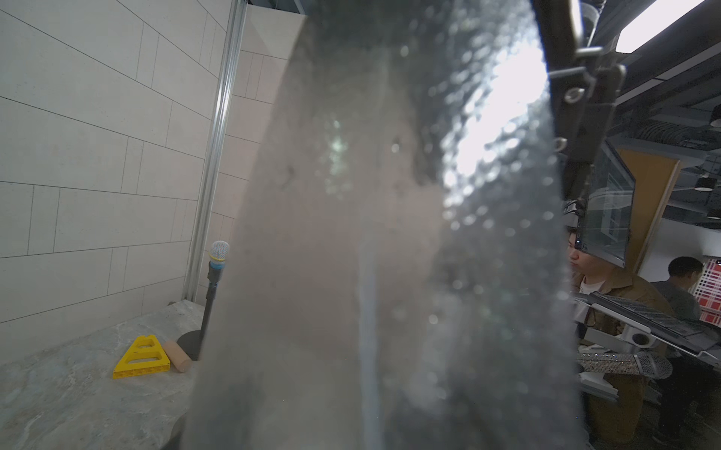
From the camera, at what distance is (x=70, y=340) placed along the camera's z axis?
1.868ft

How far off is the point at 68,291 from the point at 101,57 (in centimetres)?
47.2

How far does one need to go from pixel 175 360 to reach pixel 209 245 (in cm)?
39.4

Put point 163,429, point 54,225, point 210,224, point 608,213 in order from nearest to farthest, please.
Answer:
point 163,429, point 54,225, point 608,213, point 210,224

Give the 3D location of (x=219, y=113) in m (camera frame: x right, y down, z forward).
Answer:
(-0.415, -0.366, 0.803)

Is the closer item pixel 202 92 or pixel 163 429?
pixel 163 429

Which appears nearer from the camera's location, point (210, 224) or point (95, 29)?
point (95, 29)

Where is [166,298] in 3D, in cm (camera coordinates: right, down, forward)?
(-58.7, 18.8, 80.9)

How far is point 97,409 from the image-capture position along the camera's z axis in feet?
1.426

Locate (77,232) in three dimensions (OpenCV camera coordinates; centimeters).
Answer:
(-59.4, -0.8, 54.8)

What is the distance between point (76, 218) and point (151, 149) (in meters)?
0.219

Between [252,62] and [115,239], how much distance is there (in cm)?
61.6

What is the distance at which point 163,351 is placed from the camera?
0.592 m

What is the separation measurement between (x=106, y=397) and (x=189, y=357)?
5.73 inches

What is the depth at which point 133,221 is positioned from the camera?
25.79 inches

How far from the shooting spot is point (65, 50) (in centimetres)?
46.2

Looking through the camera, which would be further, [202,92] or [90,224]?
[202,92]

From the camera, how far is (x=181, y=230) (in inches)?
31.50

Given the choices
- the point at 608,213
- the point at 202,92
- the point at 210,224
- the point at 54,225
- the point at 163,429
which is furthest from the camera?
the point at 210,224

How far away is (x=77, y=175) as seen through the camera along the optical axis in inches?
20.64

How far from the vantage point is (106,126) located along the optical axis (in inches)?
21.63

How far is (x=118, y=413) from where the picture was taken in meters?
0.440

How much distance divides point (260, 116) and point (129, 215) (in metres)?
0.445
